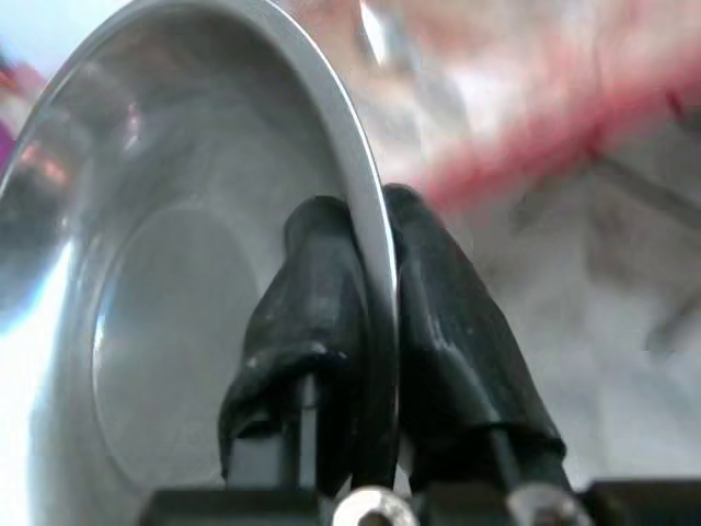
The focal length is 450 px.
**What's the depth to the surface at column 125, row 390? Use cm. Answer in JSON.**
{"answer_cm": 16}

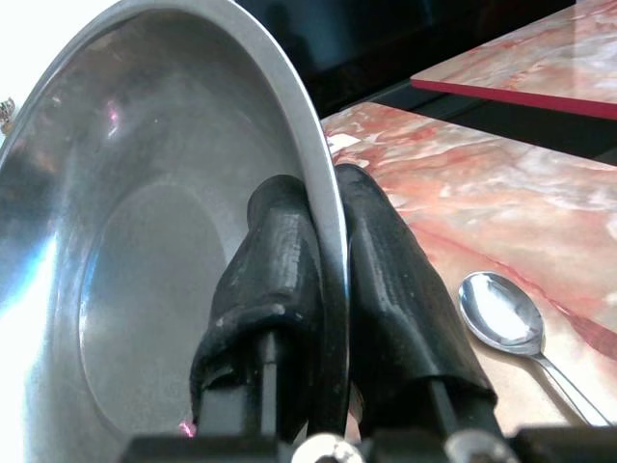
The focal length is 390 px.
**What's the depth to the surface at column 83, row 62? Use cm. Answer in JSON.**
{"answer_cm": 15}

